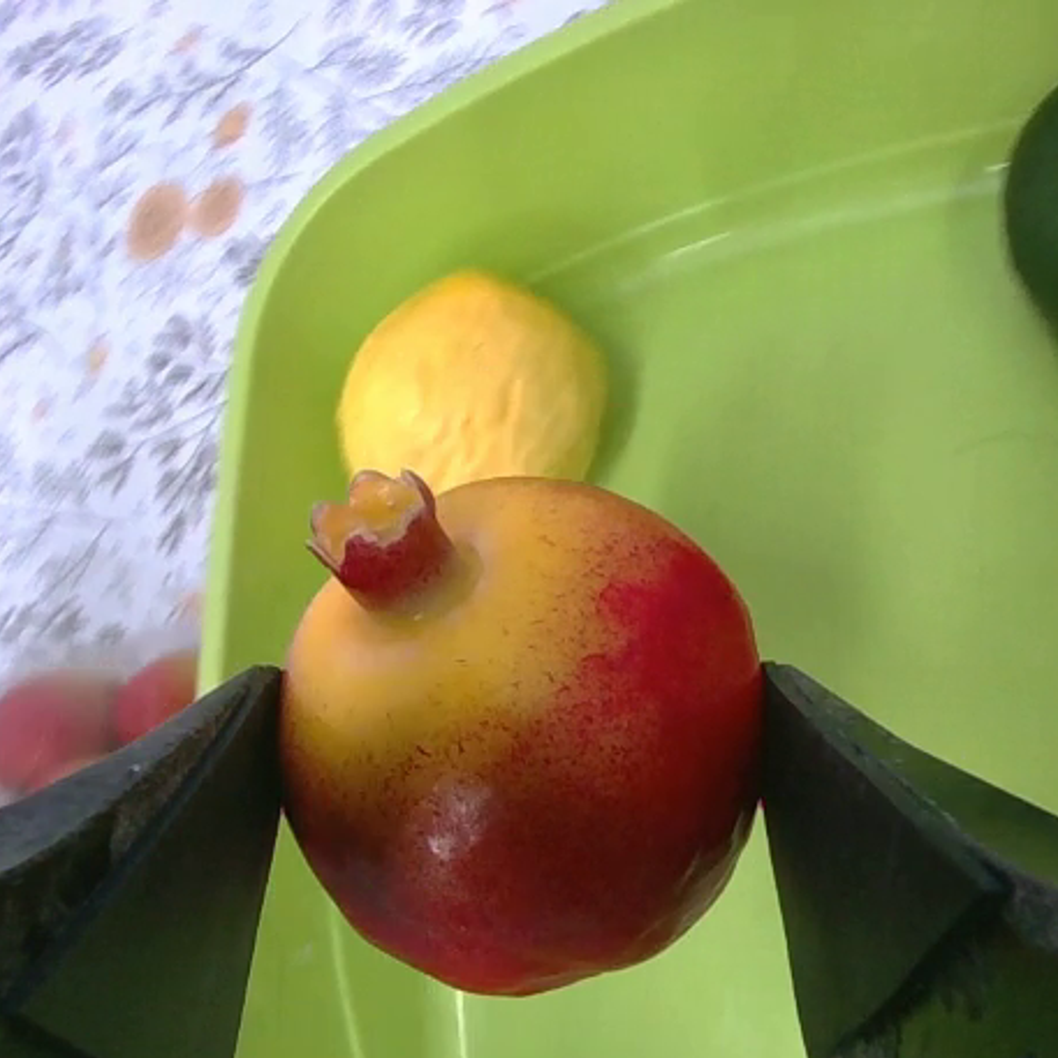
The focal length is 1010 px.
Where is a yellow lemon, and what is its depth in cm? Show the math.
Location: (471, 403)
Edges: (355, 356), (600, 416)
Size in pixels = √((600 − 355)² + (416 − 356)²) = 252 px
Real size ≈ 6.8 cm
Distance = focal length × real size / size in pixels = 1010 × 6.8 / 252 = 27.3 cm
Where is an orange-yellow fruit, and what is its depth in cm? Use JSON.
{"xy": [519, 735], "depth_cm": 11.4}
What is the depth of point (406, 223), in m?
0.284
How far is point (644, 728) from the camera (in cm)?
11.7
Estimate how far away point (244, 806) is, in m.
0.124
